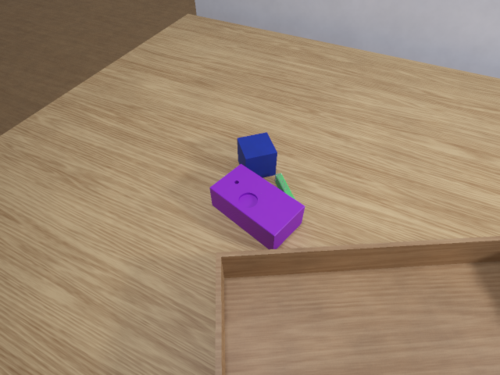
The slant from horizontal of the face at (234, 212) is 89 degrees.
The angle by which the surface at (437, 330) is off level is 0 degrees.
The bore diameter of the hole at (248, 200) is 2.1 centimeters.
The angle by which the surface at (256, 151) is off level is 1 degree.
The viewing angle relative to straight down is 41 degrees.
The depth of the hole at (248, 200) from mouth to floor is 0.3 centimeters.
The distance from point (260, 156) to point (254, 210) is 7.6 centimeters.
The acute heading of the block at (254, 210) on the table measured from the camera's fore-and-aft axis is 47 degrees.
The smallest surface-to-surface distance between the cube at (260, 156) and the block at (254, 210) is 0.4 centimeters.
